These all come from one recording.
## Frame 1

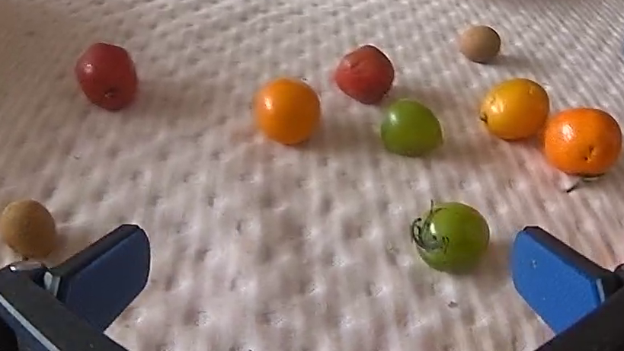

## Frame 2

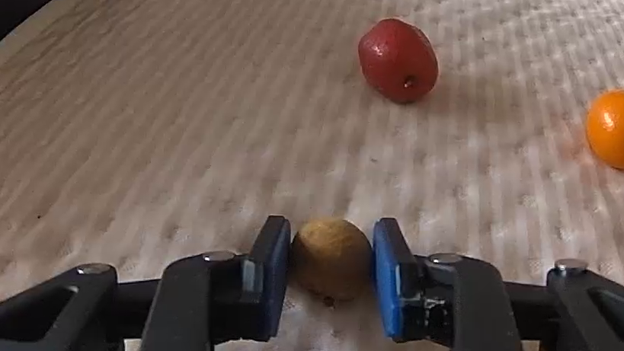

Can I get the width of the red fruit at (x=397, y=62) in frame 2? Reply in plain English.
About 0.037 m across.
